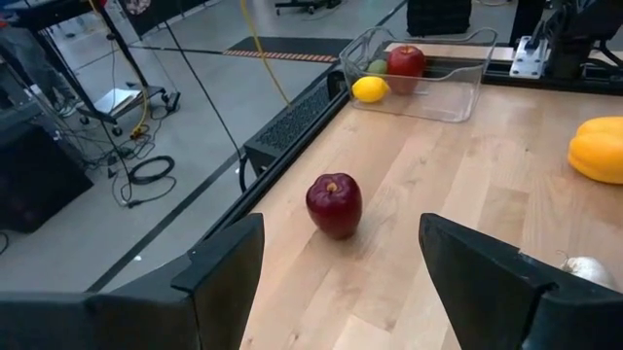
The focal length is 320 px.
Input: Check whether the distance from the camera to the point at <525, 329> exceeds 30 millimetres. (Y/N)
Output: Y
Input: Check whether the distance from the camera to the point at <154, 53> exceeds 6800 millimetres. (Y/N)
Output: N
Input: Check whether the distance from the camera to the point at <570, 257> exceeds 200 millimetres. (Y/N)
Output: Y
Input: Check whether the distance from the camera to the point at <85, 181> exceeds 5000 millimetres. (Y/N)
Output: N
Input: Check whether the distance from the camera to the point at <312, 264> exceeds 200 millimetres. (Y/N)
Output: Y
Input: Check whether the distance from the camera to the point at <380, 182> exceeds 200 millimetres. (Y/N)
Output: Y
